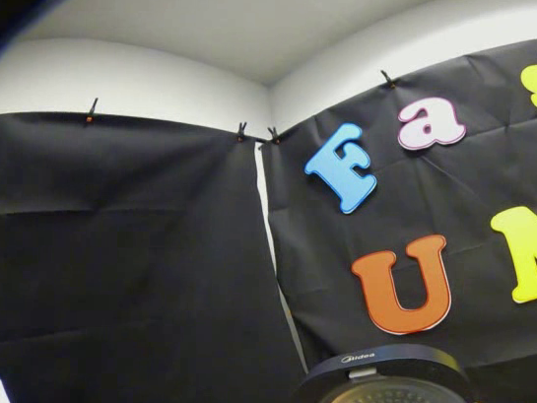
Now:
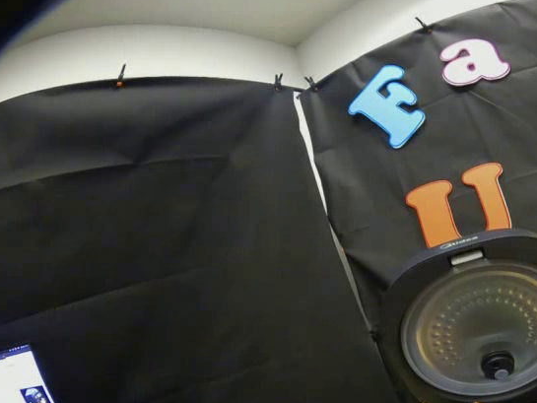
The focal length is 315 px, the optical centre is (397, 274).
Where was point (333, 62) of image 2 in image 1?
[300, 111]
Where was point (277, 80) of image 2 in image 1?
[240, 129]
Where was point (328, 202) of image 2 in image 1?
[278, 263]
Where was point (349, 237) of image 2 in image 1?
[296, 300]
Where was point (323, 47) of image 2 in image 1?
[295, 92]
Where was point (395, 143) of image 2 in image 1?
[346, 208]
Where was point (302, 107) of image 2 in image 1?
[263, 161]
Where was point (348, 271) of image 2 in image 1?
[294, 333]
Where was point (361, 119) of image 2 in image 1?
[315, 180]
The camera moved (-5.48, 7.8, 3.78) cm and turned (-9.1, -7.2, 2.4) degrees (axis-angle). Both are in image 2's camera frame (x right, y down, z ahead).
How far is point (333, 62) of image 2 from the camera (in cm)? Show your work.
Same point in image 1: (300, 111)
Lens distortion: too large to triangulate
Depth by eye ~ 141.8 cm
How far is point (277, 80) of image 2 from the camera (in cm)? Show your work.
Same point in image 1: (240, 129)
Lens distortion: too large to triangulate
Depth by eye ~ 98.1 cm
